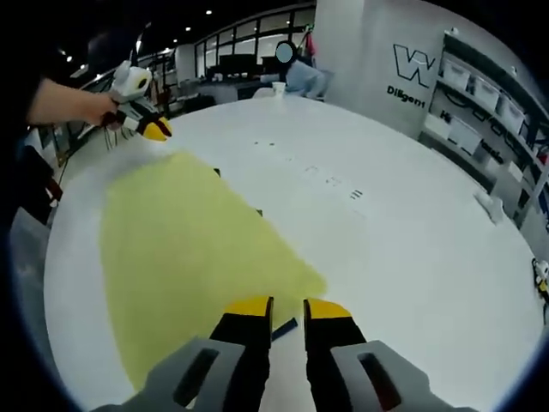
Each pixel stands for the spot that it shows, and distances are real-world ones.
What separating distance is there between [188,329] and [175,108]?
4.45 meters

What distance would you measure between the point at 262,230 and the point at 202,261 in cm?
7.3

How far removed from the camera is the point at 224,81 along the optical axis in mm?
1804

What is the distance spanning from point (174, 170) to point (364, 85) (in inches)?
96.97

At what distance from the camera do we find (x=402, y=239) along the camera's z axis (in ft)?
0.68

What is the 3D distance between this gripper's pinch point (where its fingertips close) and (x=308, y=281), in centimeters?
3.6

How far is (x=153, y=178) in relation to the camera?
0.837ft

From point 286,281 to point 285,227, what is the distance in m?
0.07

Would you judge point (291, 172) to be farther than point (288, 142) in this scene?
No

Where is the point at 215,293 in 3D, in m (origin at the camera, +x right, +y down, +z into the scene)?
(-0.060, 0.069, 0.141)

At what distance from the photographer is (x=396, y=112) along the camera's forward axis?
1.66m

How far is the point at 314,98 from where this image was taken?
59.46 inches

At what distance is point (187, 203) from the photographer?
0.22m

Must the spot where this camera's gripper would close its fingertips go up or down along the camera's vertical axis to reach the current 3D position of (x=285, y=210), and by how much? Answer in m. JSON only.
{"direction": "up", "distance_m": 0.061}

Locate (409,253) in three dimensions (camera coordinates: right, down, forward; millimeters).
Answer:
(161, 49, 190)

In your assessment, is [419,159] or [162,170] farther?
[419,159]

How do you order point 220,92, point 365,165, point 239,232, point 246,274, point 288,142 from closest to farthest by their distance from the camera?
1. point 246,274
2. point 239,232
3. point 365,165
4. point 288,142
5. point 220,92

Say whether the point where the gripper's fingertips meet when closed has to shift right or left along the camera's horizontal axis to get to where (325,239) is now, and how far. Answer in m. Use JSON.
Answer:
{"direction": "right", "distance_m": 0.035}

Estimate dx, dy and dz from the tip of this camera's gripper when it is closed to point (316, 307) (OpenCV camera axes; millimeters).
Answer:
(6, -5, -39)

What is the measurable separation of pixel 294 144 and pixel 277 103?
44.7 centimetres

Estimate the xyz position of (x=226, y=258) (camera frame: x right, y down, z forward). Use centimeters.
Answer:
(-5.7, 4.3, 16.9)

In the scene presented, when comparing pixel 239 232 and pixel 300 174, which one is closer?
pixel 239 232

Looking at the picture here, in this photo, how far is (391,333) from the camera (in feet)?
0.41

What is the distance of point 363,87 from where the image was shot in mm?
1750

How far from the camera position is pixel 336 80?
1.82 meters

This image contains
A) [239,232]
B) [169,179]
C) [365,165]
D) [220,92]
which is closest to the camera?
[239,232]

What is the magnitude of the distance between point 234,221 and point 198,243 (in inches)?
1.93
